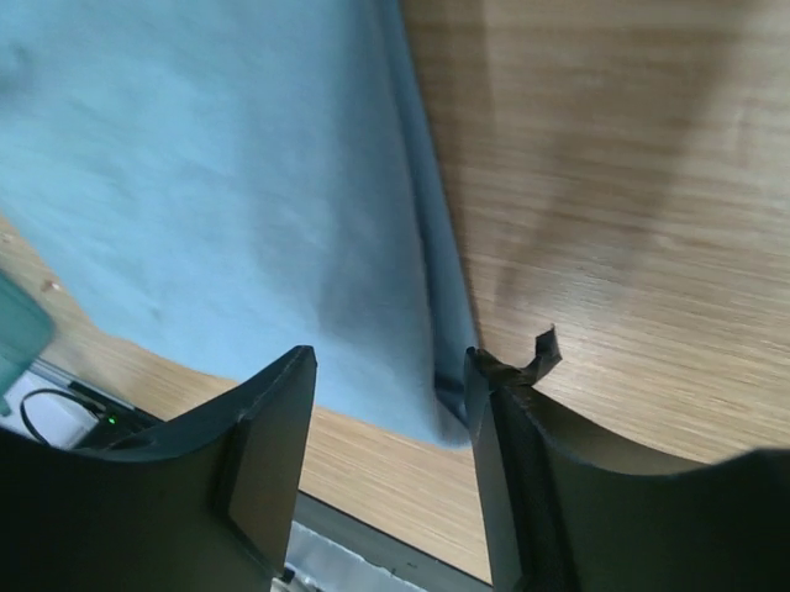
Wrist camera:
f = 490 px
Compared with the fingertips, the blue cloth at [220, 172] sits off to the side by 0.05 meters left.
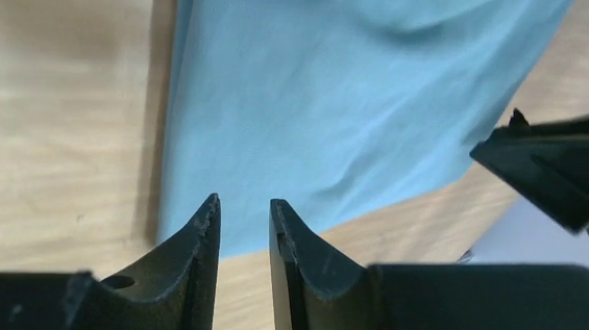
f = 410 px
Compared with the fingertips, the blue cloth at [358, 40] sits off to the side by 0.05 meters right.
